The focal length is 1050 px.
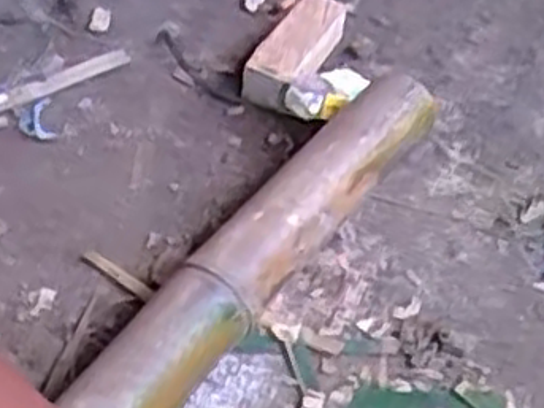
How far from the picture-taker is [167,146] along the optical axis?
3.212 ft

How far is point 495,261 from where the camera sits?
34.30 inches

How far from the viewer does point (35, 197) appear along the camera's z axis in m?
0.923

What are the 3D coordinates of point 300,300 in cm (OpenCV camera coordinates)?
(2.3, 7.8, 84.3)

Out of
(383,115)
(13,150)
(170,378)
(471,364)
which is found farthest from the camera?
(13,150)

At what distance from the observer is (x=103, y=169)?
0.964m

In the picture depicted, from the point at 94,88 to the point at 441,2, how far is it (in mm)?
370

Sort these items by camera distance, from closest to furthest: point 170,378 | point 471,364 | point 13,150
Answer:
point 170,378 < point 471,364 < point 13,150

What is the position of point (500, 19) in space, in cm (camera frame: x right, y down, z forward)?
(23.4, -18.9, 112.4)

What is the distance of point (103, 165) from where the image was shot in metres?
0.966

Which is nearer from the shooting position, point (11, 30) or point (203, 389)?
point (203, 389)

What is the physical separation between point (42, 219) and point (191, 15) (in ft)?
1.080

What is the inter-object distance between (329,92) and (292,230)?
0.671ft

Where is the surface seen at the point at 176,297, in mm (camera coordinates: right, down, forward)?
(-67, 66, 737)

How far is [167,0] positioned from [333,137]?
36.5 cm

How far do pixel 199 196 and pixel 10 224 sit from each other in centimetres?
16.7

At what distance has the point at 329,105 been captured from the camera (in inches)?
37.42

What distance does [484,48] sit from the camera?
3.613 ft

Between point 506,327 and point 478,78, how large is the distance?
0.321 meters

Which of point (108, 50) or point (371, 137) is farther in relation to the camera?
point (108, 50)

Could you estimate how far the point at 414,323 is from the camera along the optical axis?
82.0cm

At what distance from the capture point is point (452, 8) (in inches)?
43.93
